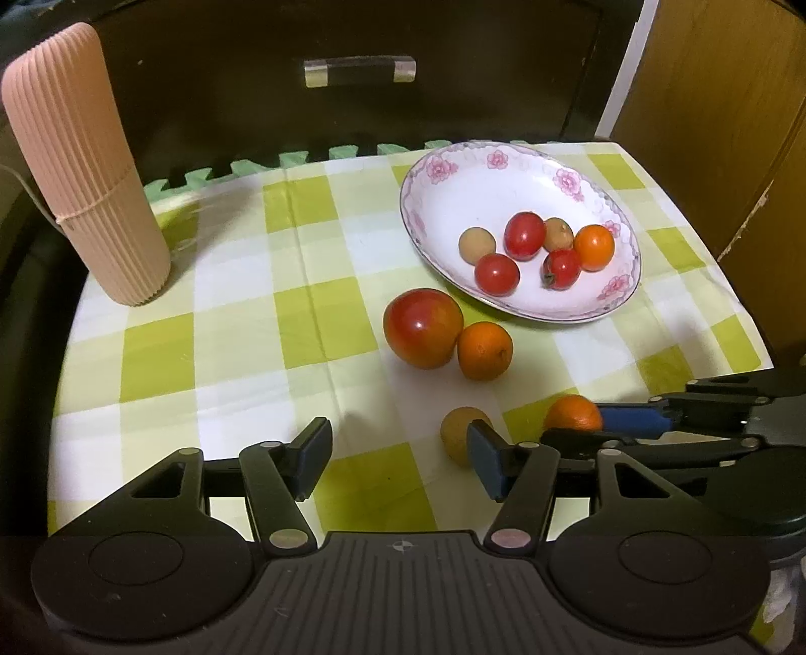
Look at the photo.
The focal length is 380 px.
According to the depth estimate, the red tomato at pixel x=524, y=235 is 24 centimetres from the camera.
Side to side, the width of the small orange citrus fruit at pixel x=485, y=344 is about 3 centimetres.
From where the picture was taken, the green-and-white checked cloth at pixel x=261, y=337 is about 22 centimetres away.
